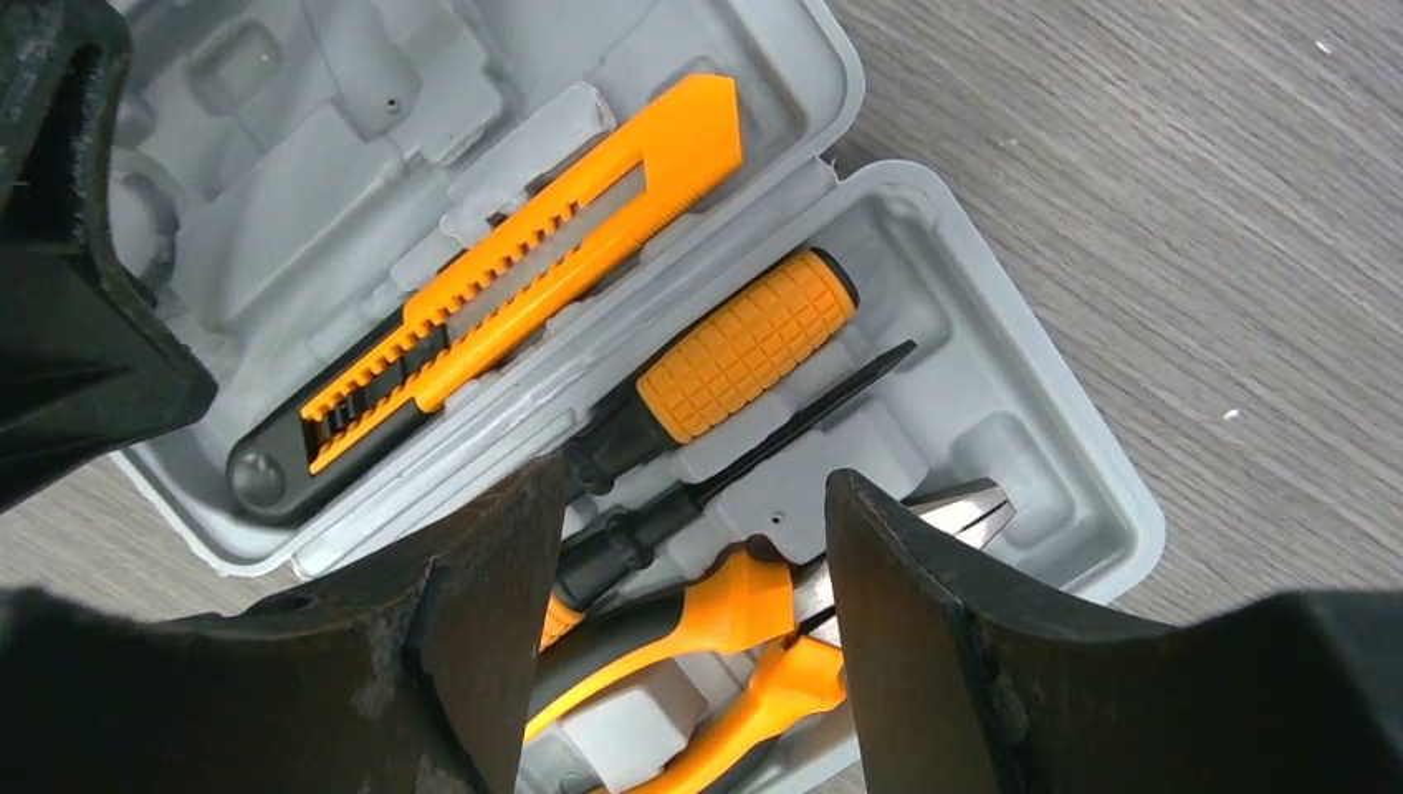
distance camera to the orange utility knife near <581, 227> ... 0.167 m
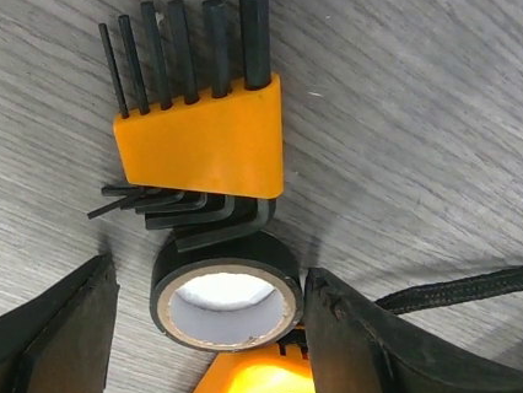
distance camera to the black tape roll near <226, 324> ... 0.154 m
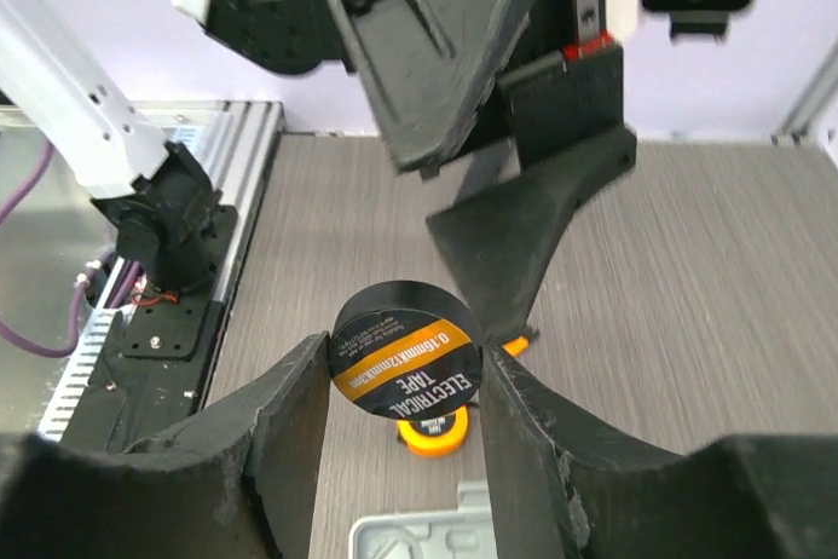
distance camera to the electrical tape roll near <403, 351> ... 0.137 m
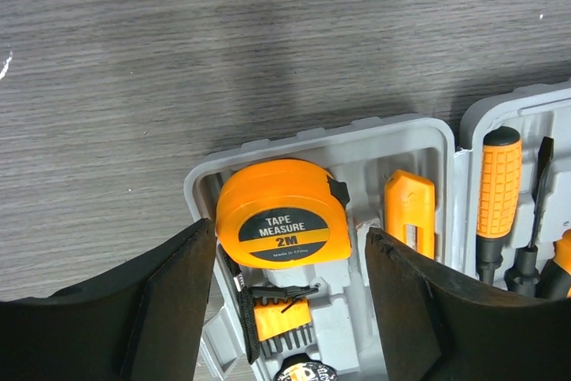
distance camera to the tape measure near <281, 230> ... 0.151 m
